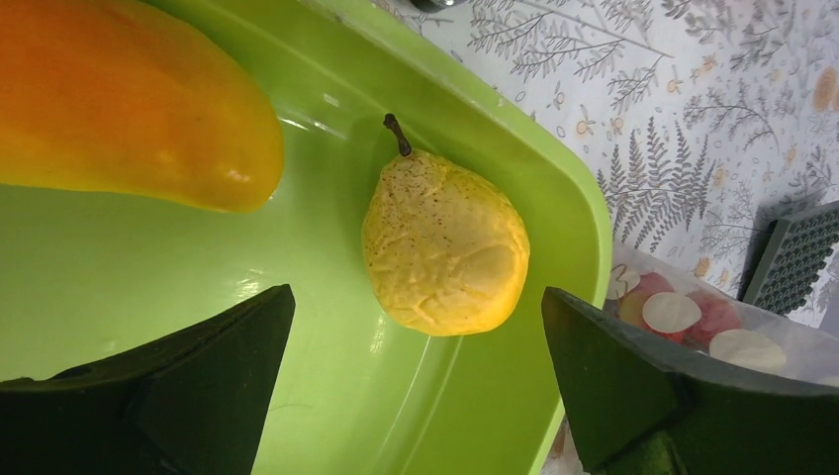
Q: If we cropped this photo down to only its right half, would the orange-yellow fruit near (129, 100) still be in it?
A: No.
Q: Suppose someone at the camera is told the pear is rightward of the orange-yellow fruit near (129, 100). Were they told the truth?
A: Yes.
Q: In a top-to-bottom list of what's in the photo, would the pear be placed after the orange-yellow fruit near (129, 100)?
A: Yes.
